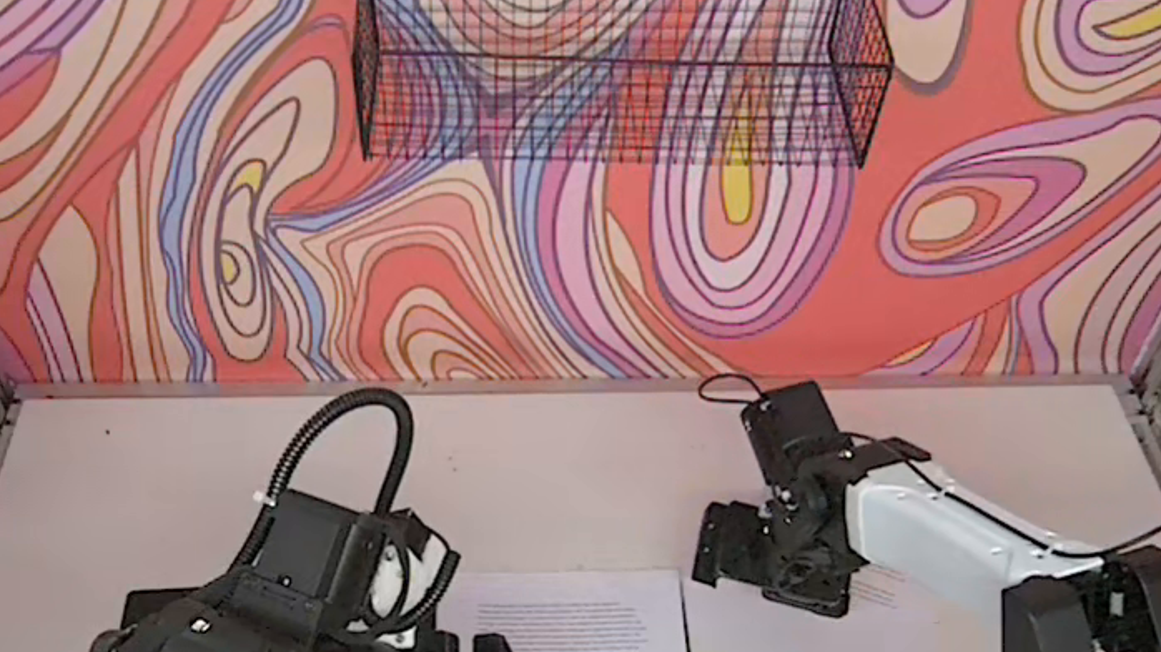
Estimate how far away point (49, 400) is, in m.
1.25
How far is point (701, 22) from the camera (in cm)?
99.9
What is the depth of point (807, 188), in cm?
112.2
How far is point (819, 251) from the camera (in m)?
1.17
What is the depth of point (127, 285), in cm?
117.8
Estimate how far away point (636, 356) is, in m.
1.26
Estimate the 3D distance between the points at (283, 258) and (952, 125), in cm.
61.7
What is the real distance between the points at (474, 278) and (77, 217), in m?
0.37
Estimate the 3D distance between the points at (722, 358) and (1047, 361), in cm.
34.7
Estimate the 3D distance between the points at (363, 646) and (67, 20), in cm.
61.3
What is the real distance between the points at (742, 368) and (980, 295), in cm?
24.3
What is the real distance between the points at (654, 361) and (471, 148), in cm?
30.4
